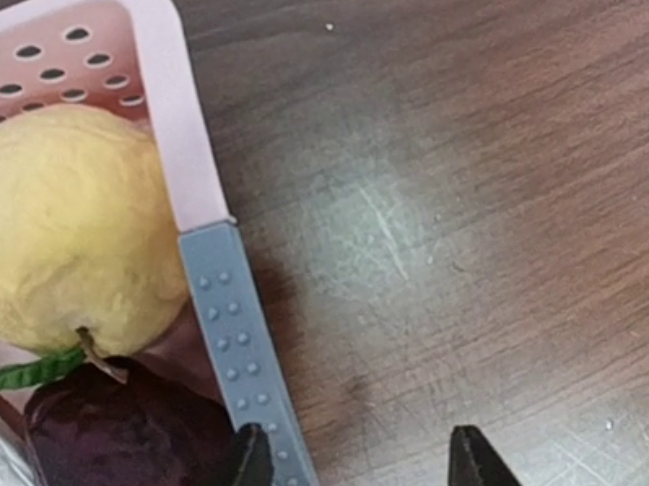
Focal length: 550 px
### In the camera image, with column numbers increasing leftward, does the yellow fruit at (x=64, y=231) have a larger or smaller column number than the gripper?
larger

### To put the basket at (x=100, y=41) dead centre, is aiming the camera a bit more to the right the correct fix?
no

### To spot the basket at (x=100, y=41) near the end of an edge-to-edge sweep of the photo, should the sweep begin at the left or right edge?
right

